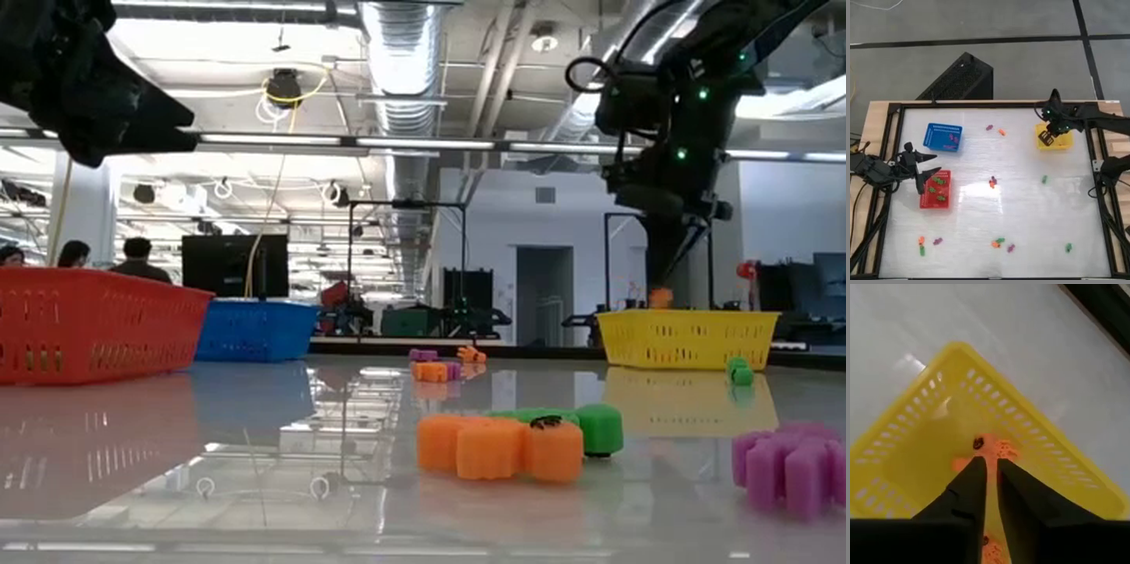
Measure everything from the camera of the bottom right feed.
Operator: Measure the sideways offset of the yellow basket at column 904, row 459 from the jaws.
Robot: left by 6.0 cm
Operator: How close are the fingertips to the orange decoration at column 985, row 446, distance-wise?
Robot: roughly 9.4 cm
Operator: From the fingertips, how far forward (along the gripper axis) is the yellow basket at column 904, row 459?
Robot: roughly 8.0 cm
